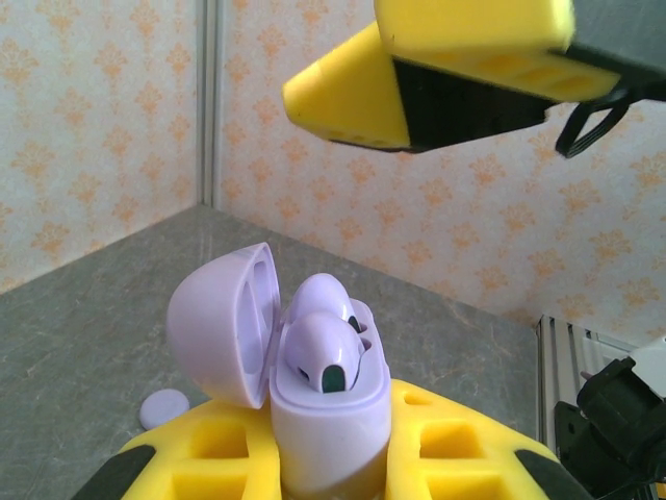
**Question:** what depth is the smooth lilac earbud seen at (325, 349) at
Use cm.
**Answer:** About 6 cm.

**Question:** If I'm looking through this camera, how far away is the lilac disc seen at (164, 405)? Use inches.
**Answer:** About 17 in.

